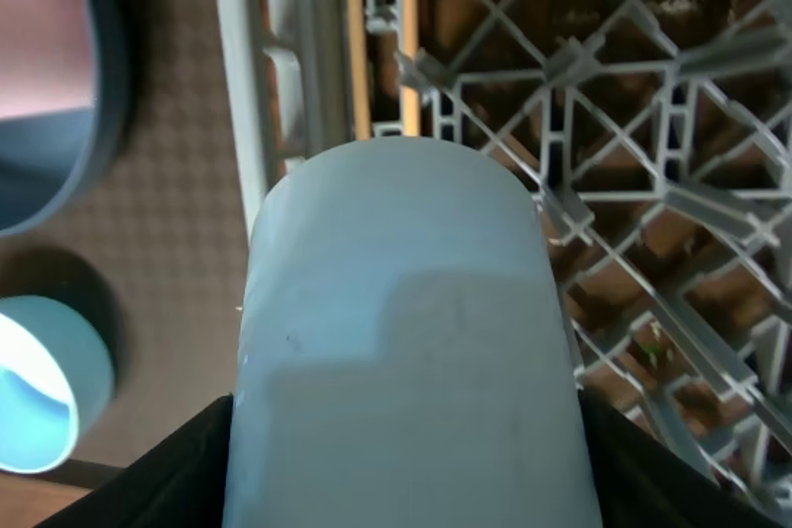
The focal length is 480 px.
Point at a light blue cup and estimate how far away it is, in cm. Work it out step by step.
Pixel: (22, 379)
Endpoints: (21, 473), (22, 297)
Apparent size = sqrt((22 - 21)^2 + (473 - 297)^2) = 176 px
Physical size ≈ 11.9 cm
Distance = focal length * physical size / apparent size = 480 * 11.9 / 176 = 32.5 cm
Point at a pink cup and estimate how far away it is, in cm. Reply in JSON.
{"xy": [9, 44], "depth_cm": 19.4}
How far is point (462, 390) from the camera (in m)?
0.071
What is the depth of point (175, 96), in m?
0.265
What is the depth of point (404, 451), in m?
0.067
